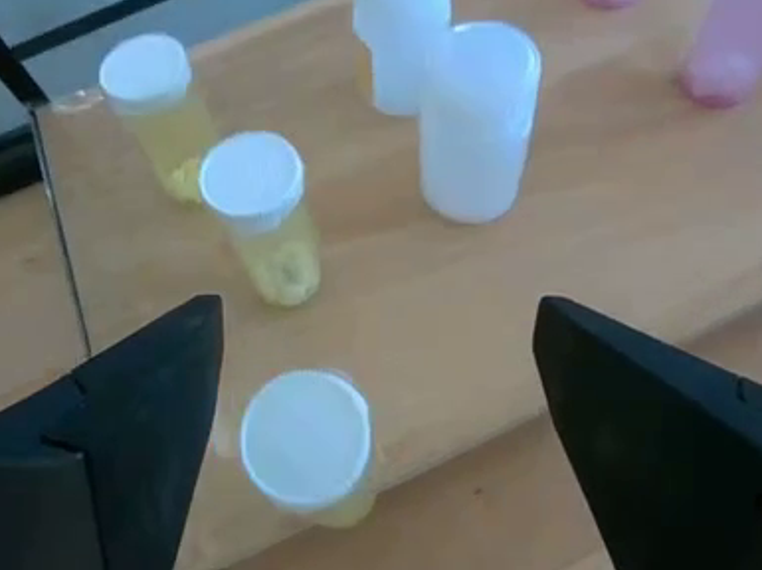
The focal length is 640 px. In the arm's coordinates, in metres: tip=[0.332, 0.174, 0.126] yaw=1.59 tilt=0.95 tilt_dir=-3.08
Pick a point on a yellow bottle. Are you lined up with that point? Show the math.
Yellow bottle: pixel (307, 442)
Where the gripper would land if lowered vertically: (377, 464)
Gap right in the image ~ -0.014 m
Gap up in the image ~ -0.010 m, after correcting for the viewing angle (in raw pixels, the point is above the landing spot)
Image right, in the arm's axes = (cos(yaw), sin(yaw)) = (cos(1.59), sin(1.59)) = (-0.019, 1.000)
Image up, in the arm's axes = (-sin(yaw), cos(yaw)) = (-1.000, -0.019)
Move = gap right * image right + gap up * image up = -0.014 * (-0.019, 1.000) + (-0.010) * (-1.000, -0.019) = (0.010, -0.014) m
Goal = tip + move = (0.332, 0.174) + (0.010, -0.014) = (0.342, 0.160) m
Distance to move = sqrt(0.010**2 + (-0.014)**2) = 0.017 m
Lined up (within 0.02 m)? 0.017 < 0.02, so yes
